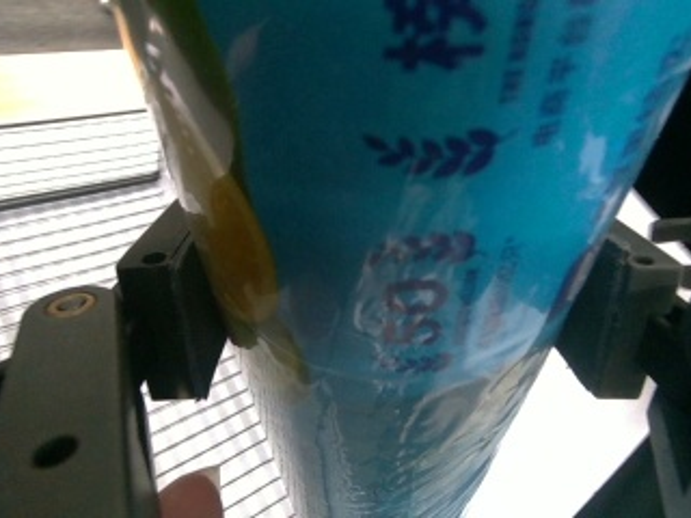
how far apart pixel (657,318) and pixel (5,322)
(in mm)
about 357mm
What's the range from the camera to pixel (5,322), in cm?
about 31cm
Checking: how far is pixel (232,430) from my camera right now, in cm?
about 32cm
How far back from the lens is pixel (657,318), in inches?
about 3in
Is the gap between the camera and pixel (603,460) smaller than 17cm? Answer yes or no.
no
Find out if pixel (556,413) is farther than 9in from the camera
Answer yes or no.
yes
